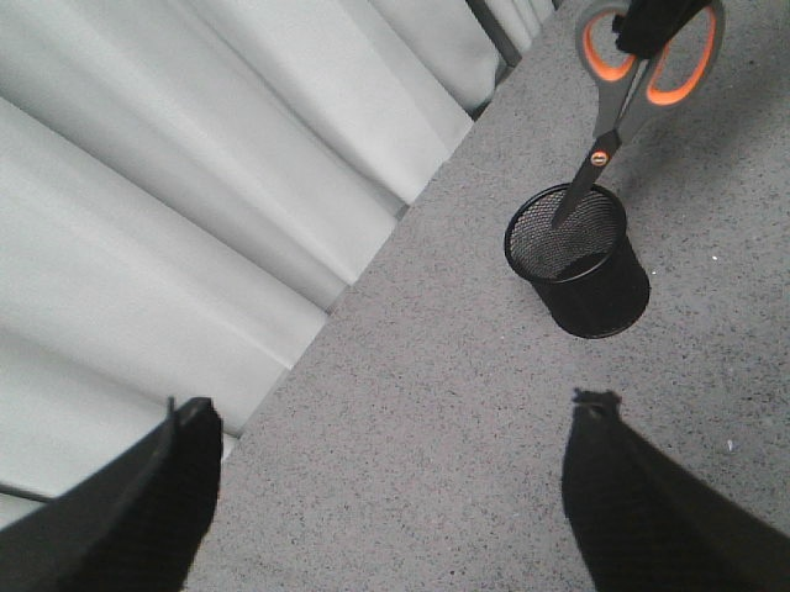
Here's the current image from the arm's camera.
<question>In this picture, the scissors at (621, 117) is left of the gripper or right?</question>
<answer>right</answer>
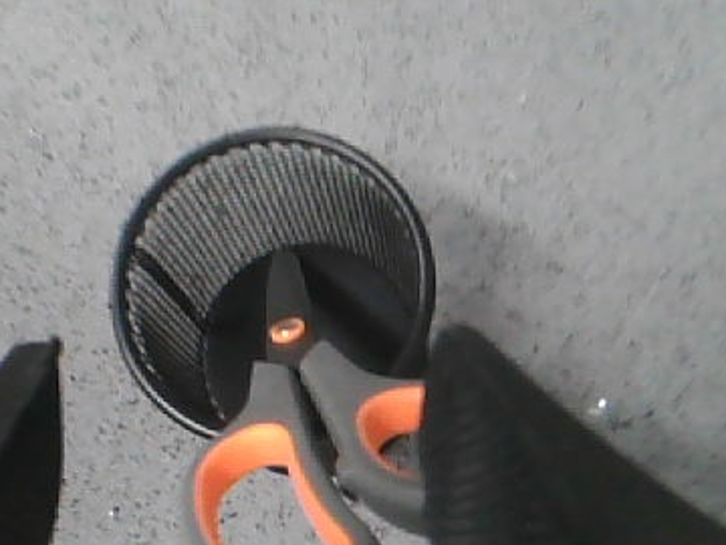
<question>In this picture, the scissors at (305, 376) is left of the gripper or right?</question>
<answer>right</answer>
